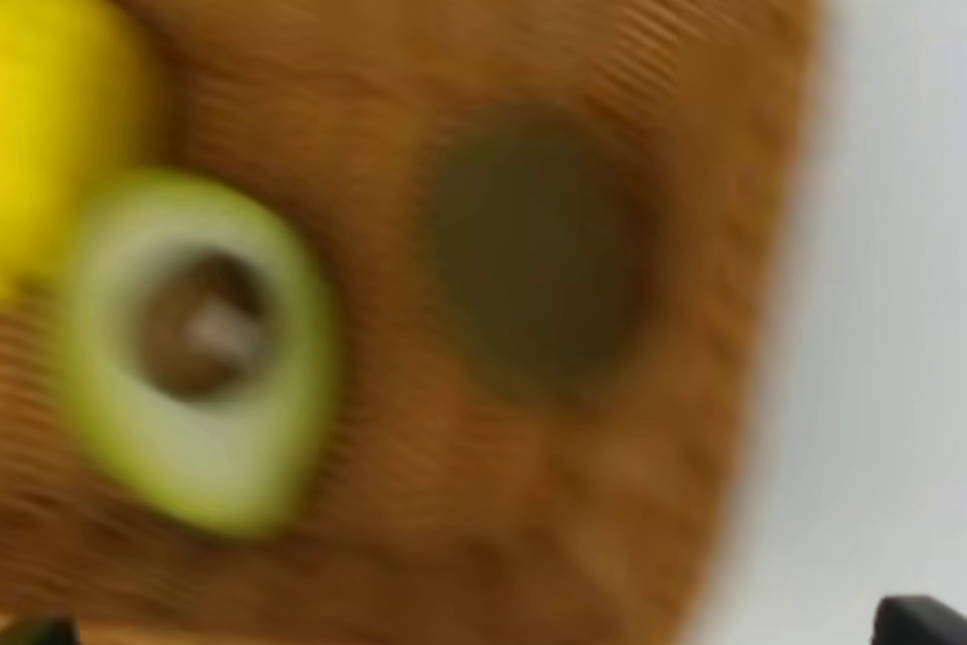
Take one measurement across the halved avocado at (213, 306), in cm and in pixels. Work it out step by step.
Real size ~ 7.8 cm
Endpoints: (145, 501), (251, 200)
Apparent size = sqrt((251 - 145)**2 + (501 - 200)**2) = 319 px
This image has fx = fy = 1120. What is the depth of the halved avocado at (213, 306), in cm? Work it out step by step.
Distance from the camera = focal length * real size / apparent size = 1120 * 7.8 / 319 = 27.4 cm
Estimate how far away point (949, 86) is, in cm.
30.7
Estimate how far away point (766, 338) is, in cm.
24.4
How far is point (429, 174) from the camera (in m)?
0.30
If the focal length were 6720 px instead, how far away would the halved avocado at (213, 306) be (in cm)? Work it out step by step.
Distance from the camera = focal length * real size / apparent size = 6720 * 7.8 / 319 = 164.3 cm
